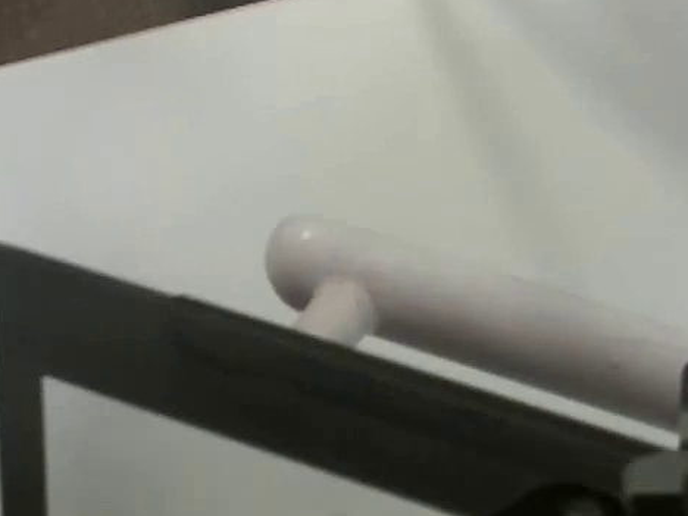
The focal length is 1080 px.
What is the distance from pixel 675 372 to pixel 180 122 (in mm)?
219

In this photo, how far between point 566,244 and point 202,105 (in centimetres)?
12.7

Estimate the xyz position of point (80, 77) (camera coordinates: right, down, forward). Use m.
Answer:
(-0.084, -0.058, 0.377)

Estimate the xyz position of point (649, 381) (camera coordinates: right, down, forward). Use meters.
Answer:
(0.054, 0.022, 0.184)

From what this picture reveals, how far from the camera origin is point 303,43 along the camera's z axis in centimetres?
35.3

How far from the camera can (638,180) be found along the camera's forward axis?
308 mm

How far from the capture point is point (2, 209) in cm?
37.5

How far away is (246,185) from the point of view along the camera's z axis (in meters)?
0.349

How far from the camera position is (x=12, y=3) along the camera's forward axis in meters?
1.349

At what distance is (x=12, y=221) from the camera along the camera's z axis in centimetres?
37.3

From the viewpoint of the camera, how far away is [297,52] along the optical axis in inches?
13.92

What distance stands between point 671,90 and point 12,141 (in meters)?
0.214

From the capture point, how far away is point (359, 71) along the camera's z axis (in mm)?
345

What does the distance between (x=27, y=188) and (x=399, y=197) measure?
12.4 cm

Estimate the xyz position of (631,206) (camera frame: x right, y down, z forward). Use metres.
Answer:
(0.084, -0.015, 0.307)

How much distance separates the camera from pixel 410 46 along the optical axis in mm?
342
